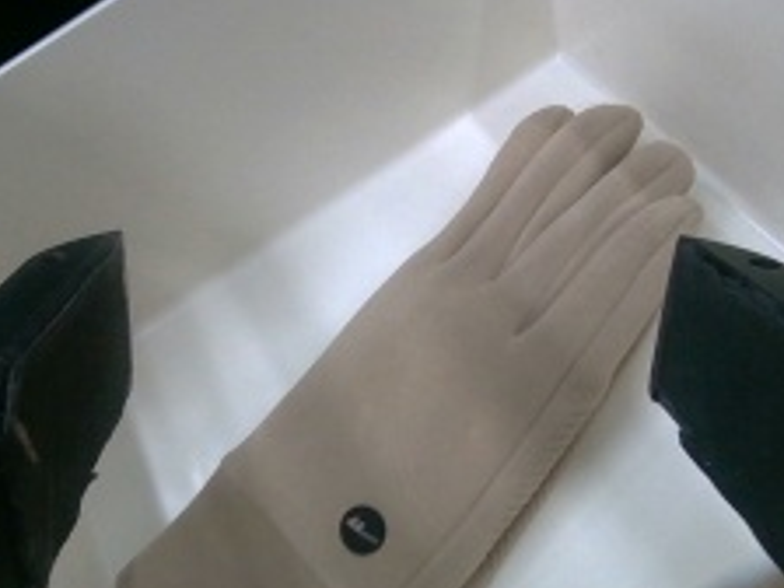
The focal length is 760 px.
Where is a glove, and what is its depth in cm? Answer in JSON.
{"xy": [453, 390], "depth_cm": 24.3}
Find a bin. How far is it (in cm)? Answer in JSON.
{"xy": [155, 127], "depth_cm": 26.5}
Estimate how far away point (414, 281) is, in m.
0.267
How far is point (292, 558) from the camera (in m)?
0.242
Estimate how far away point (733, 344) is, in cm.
8.5
